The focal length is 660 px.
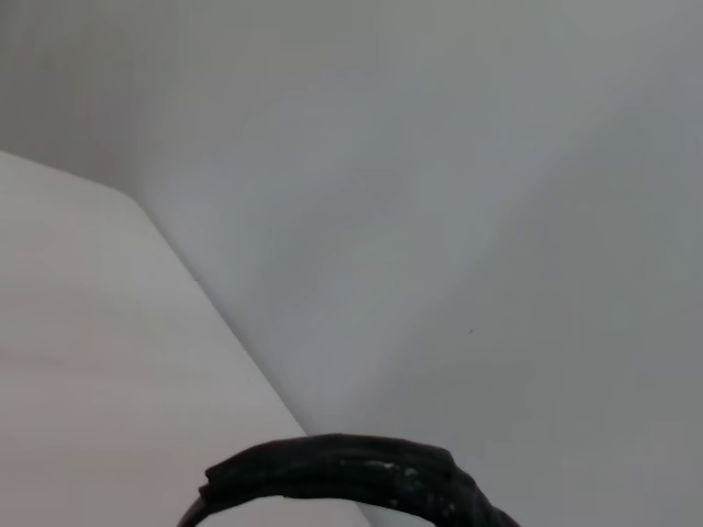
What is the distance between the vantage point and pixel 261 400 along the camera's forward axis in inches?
22.05

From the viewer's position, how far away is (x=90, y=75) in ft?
2.995

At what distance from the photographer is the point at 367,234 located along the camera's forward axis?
57.0 centimetres

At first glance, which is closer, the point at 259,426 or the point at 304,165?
the point at 259,426

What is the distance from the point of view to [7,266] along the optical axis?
0.509 metres

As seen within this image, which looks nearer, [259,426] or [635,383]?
[635,383]

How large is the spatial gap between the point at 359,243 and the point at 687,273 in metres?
0.260

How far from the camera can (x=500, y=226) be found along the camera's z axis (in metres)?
0.493

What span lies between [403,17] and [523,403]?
34.3cm

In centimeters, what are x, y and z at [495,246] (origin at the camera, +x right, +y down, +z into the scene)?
(10.1, -1.4, 49.2)

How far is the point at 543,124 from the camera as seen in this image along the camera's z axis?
484 mm

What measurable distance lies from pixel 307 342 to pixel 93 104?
1.694ft

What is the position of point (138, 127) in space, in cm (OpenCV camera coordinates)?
(-26.9, -16.8, 81.7)

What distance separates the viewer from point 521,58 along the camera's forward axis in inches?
19.85

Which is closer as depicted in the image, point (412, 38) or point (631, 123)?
point (631, 123)

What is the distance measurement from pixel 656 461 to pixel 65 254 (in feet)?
1.586

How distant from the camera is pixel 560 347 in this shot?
0.450 m

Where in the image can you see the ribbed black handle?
(342,473)
